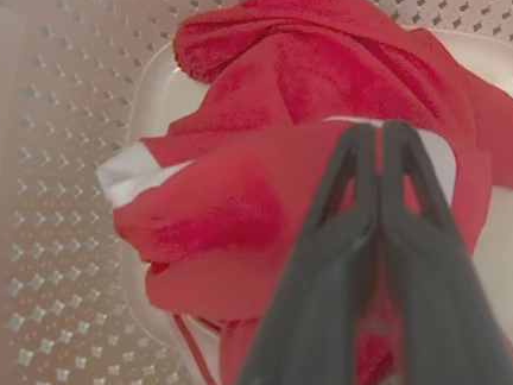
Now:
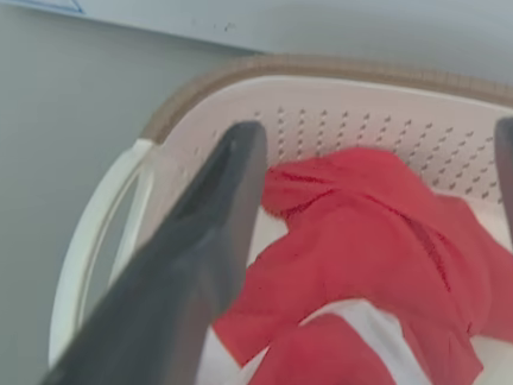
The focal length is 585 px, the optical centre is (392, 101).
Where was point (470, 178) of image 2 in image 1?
[436, 4]
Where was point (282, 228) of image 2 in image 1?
[205, 87]
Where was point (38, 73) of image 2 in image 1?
out of view
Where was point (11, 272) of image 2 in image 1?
out of view
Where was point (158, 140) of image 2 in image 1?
out of view
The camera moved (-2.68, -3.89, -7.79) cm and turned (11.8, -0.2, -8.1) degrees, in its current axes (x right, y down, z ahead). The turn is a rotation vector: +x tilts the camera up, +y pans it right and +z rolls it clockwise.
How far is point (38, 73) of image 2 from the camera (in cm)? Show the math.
Same point in image 1: out of view, so can't triangulate
Depth ~ 43.2 cm
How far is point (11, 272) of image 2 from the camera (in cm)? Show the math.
Same point in image 1: out of view, so can't triangulate
Depth ~ 38.3 cm
